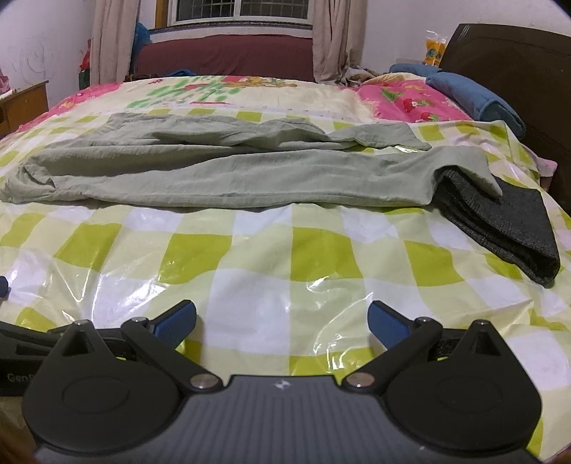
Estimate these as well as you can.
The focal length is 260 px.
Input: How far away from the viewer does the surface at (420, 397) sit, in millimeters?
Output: 45 millimeters.
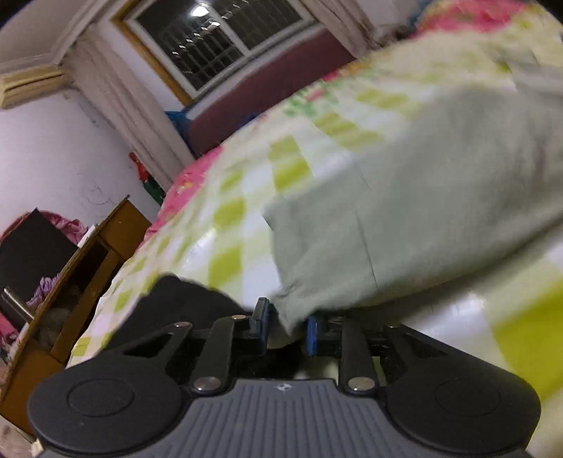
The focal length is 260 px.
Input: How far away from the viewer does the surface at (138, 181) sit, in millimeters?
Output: 2134 millimeters.
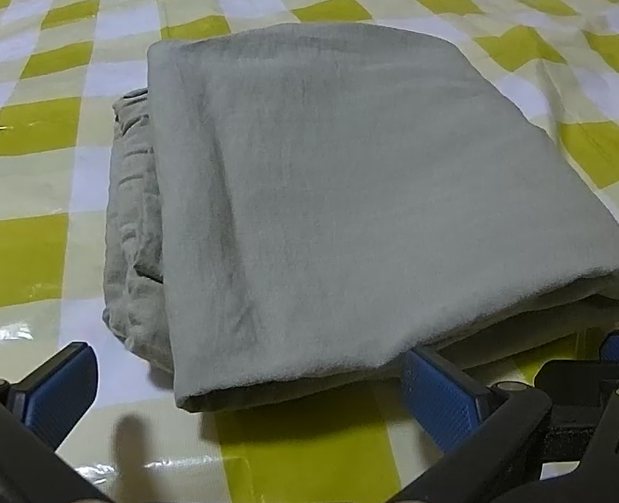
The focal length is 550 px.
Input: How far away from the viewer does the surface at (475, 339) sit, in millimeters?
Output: 178 millimeters.
